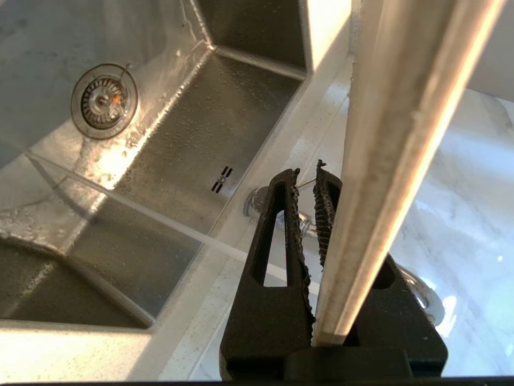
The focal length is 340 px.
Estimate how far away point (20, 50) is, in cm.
37.3
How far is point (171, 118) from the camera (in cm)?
60.2
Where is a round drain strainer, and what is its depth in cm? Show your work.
Pixel: (104, 95)
Opposite edges: (104, 64), (104, 138)
Size in pixels = 138 - 64 = 74 px
Real size ≈ 10.7 cm
Depth = focal length × real size / size in pixels = 340 × 10.7 / 74 = 49.2 cm
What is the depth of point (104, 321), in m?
0.41
